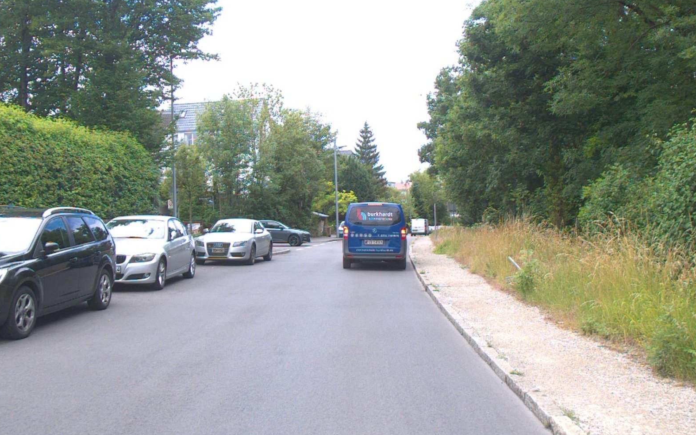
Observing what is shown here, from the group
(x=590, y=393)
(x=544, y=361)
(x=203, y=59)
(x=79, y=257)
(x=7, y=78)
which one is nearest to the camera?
(x=590, y=393)

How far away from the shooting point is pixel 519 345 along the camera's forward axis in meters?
8.17

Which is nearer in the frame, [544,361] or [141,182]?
[544,361]

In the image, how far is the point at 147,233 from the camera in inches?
667

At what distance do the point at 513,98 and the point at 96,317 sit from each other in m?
19.7

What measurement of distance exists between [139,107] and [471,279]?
1397 cm

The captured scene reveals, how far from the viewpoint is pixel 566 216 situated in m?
32.1

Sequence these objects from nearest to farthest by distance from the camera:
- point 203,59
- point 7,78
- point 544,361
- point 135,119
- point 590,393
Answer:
point 590,393, point 544,361, point 135,119, point 203,59, point 7,78

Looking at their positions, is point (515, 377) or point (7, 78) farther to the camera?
point (7, 78)

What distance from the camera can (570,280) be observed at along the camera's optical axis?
10436 millimetres

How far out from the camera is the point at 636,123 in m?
22.1

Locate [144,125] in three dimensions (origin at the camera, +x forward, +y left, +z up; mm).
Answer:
(24246, 6942, 2989)

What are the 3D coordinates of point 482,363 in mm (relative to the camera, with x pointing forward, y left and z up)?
(7601, -1425, -1481)

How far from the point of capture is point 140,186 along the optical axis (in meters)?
22.6

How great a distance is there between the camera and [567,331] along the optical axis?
914 cm

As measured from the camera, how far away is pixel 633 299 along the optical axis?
794cm

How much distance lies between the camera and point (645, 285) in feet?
25.1

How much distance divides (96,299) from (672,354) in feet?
26.8

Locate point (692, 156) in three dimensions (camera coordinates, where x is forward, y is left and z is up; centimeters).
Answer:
(961, -461, 78)

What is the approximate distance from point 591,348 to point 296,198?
4862 centimetres

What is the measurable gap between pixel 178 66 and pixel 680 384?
26244 mm

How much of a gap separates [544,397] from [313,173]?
1978 inches

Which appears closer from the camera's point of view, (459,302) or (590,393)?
(590,393)
